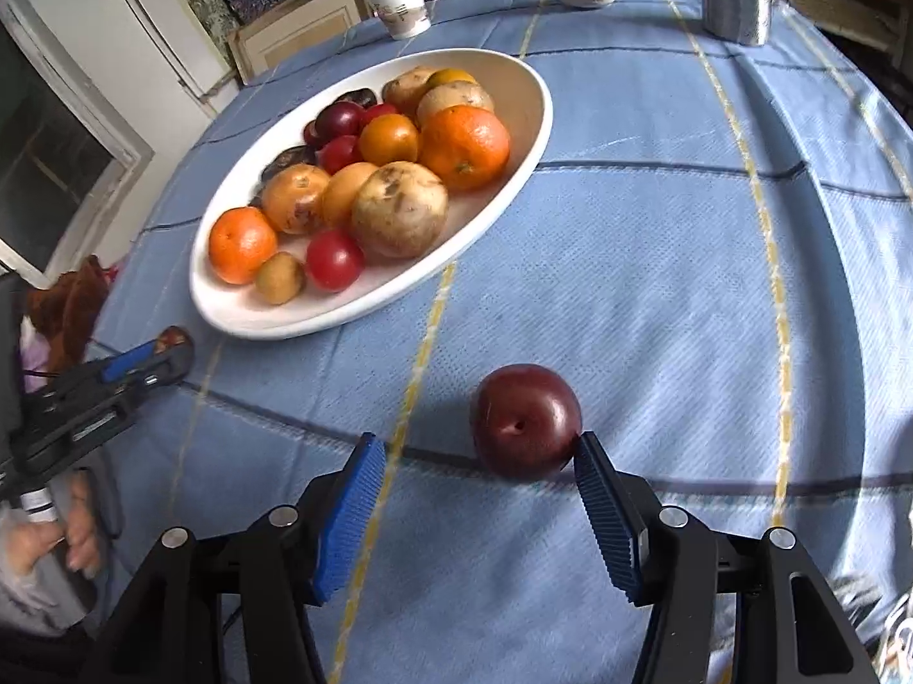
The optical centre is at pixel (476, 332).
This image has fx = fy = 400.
### Give me the signed offset of the dark red plum from the camera along each of the axes x right, y down, z forward, in centimetres.
(1.3, 2.7, 11.6)

### Estimate the offset from the camera to the paper cup in centimetres, expressed along x right, y down, z forward.
(-9.9, -40.3, 34.2)

